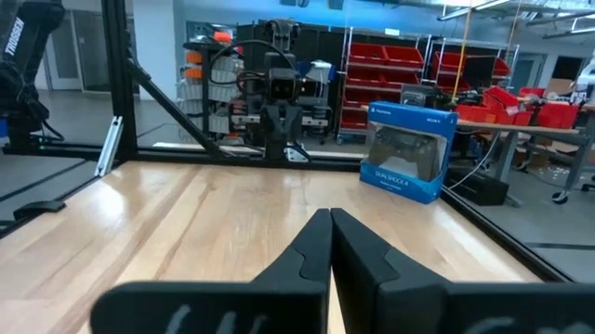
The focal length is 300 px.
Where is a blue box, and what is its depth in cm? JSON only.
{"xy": [412, 130], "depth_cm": 57.9}
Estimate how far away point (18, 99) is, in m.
0.655
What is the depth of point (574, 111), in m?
2.018
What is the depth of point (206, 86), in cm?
233.0
